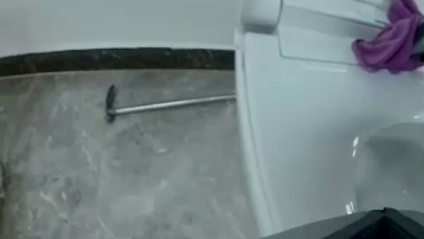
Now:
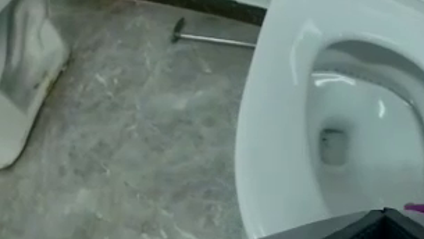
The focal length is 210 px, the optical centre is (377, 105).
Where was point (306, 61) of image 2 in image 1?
hidden
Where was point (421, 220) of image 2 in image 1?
on the gripper
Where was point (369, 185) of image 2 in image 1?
out of view
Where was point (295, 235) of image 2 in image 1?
on the gripper
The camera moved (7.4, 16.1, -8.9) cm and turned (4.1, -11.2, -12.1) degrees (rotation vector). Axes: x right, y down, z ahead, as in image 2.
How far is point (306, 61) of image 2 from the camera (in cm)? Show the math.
Same point in image 1: hidden, so can't triangulate
Estimated depth ≈ 23.7 cm
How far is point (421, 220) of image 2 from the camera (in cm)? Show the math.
Same point in image 1: it moves with the camera, so can't triangulate
Estimated depth ≈ 9.5 cm
